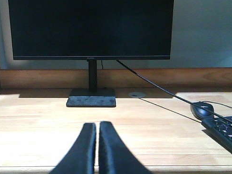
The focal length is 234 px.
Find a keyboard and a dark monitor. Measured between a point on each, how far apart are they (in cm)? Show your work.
Keyboard: at (230, 136), depth ≈ 56.7 cm
Dark monitor: at (90, 14), depth ≈ 78.8 cm
Difference in the image plane ≈ 49.5 cm
Depth difference = 78.8 − 56.7 = 22.1 cm
Total distance = √(difference in the image plane² + depth difference²) = √(49.5² + 22.1²) = 54.2 cm
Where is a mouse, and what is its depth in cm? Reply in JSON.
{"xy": [201, 110], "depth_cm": 71.9}
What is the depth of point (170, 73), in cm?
99.1
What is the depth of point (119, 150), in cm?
8.8
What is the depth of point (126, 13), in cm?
78.9
